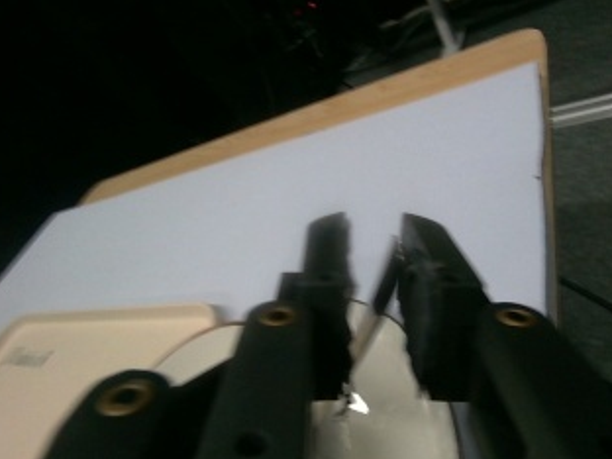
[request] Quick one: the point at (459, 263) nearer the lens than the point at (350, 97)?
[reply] yes
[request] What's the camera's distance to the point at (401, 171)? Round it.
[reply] The point at (401, 171) is at a depth of 32 cm.
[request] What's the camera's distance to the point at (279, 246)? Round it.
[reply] The camera is separated from the point at (279, 246) by 35 cm.
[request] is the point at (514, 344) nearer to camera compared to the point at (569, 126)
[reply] yes
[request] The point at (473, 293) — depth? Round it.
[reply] The range from the camera to the point at (473, 293) is 7 cm.
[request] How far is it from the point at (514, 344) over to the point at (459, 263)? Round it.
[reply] Taking depth into account, the point at (514, 344) and the point at (459, 263) are 2 cm apart.
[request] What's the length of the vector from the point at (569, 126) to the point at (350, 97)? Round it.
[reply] In the real scene, the point at (569, 126) and the point at (350, 97) are separated by 90 cm, point to point.
